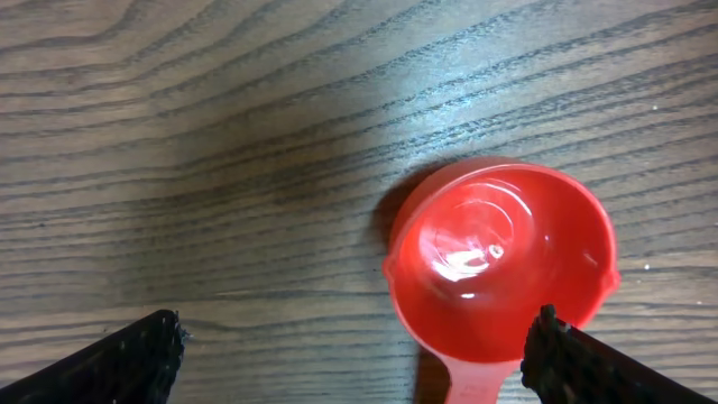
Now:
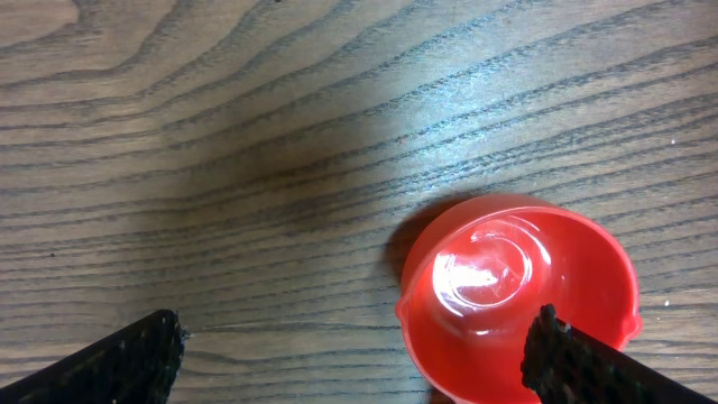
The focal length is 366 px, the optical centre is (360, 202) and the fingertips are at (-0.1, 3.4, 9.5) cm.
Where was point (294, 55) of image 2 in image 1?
[281, 21]
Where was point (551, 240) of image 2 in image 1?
[535, 203]
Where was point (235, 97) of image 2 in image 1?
[222, 64]
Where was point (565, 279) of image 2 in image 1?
[549, 240]
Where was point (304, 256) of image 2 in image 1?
[293, 223]
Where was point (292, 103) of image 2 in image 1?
[279, 70]
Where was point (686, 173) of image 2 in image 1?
[666, 138]
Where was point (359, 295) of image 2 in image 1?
[348, 262]
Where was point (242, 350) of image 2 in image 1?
[234, 318]
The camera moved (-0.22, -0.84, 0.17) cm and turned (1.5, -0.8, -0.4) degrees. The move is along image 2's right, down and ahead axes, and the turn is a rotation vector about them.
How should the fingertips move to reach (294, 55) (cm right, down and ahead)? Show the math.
In image 1: (281, 21)
Lens distortion: small
With the camera's turn undone = (281, 21) rotated by (-1.5, 0.8, 0.4) degrees = (288, 33)
Parallax in y = 33 - 55 = -22 px
Pixels from centre = 33 - 202 = -169 px
Depth = (focal length · move down - pixels from centre · move ahead) / parallax = (366 · (-0.84) - (-169) · 0.17) / (-22) = (-307.44 - (-28.73)) / (-22) = -278.71 / (-22) = 12.7 cm
Right of the camera = (x - centre x) · depth / focal length = (294 - 360) · 12.7 / 366 = -2.3 cm
Down from the camera = (y - centre y) · depth / focal length = (55 - 202) · 12.7 / 366 = -5.1 cm
From the fingertips = (right, down, depth) - fingertips = (-2.3, -5.1, 12.7) - (-0.1, 3.4, 9.5) = (-2.2, -8.5, 3.2) cm
If I closed now, would that point be between the fingertips? no
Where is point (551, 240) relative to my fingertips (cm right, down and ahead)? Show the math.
In image 1: (535, 203)
Lens distortion: small
With the camera's turn undone = (535, 203) rotated by (-1.5, 0.8, 0.4) degrees = (541, 214)
Parallax in y = 214 - 240 = -26 px
Pixels from centre = 214 - 202 = 12 px
Depth = (focal length · move down - pixels from centre · move ahead) / parallax = (366 · (-0.84) - 12 · 0.17) / (-26) = (-307.44 - 2.04) / (-26) = -309.48 / (-26) = 11.9 cm
Right of the camera = (x - centre x) · depth / focal length = (551 - 360) · 11.9 / 366 = 6.2 cm
Down from the camera = (y - centre y) · depth / focal length = (240 - 202) · 11.9 / 366 = 1.2 cm
From the fingertips = (right, down, depth) - fingertips = (6.2, 1.2, 11.9) - (-0.1, 3.4, 9.5) = (6.3, -2.2, 2.4) cm
If I closed now, would that point be between the fingertips? no
